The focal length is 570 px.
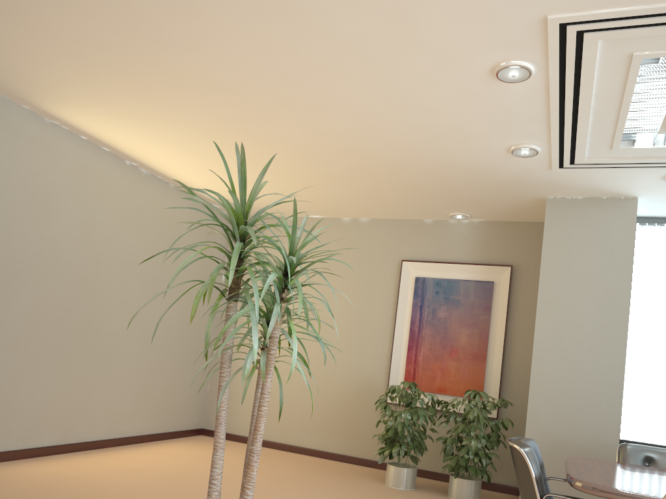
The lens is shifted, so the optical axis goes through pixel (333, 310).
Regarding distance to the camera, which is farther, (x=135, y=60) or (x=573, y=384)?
(x=573, y=384)

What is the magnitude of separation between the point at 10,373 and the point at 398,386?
3.57 metres

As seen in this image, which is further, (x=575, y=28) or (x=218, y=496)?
(x=575, y=28)

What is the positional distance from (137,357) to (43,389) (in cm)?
126

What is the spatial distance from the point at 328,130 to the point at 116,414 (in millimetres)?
3820

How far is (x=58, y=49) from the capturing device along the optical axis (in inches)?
150

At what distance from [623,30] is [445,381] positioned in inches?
171

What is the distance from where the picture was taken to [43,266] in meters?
5.20

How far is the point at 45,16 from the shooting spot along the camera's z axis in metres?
3.42

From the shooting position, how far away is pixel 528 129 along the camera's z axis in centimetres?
415

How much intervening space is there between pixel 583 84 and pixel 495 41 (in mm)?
691

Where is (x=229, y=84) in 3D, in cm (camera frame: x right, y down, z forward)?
(-73, -158, 402)

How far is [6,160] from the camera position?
15.7 ft

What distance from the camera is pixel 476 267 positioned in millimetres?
6626

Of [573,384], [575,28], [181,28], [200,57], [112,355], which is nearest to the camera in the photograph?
[575,28]

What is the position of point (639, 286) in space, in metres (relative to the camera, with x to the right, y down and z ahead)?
(3.14, -0.24, 5.89)

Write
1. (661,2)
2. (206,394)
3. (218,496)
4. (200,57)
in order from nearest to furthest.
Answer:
(218,496)
(661,2)
(200,57)
(206,394)

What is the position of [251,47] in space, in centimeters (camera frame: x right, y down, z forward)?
(-50, -160, 349)

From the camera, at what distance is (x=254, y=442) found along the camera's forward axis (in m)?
2.24

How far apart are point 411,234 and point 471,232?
0.73 meters

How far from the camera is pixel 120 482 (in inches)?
187

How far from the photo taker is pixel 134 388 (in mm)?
6464

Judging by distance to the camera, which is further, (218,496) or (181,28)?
(181,28)
